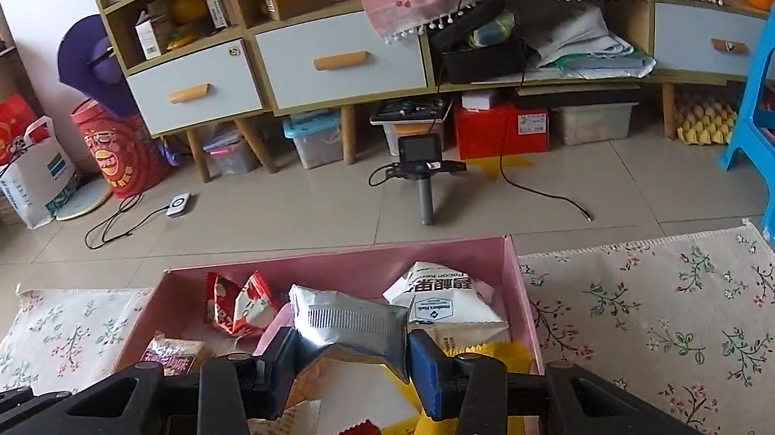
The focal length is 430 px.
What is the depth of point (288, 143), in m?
1.191
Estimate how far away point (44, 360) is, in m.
0.324
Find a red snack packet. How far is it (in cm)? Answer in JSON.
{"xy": [255, 306], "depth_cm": 27.6}
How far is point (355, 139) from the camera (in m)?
1.089
